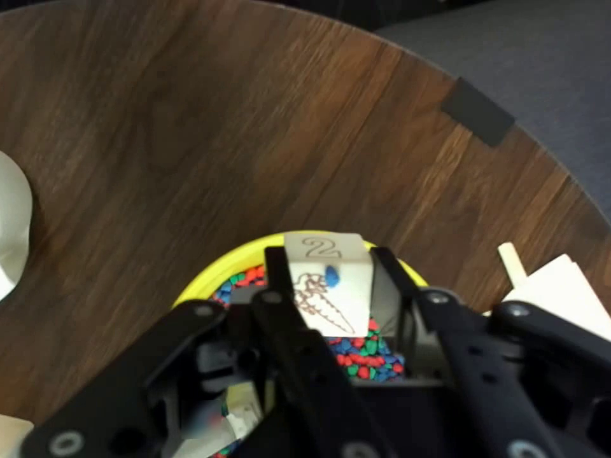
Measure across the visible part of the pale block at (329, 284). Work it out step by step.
Physical size ≈ 3.8 cm
Endpoints: (329, 233), (329, 336)
Apparent size = 336 - 233 = 103 px
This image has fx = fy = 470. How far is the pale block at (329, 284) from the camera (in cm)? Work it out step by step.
Depth = focal length * physical size / apparent size = 470 * 3.8 / 103 = 17.3 cm
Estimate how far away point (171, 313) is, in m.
0.12
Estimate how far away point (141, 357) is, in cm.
10.2
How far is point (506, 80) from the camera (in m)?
1.01
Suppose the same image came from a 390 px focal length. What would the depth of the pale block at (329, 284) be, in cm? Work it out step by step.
Depth = focal length * physical size / apparent size = 390 * 3.8 / 103 = 14.4 cm
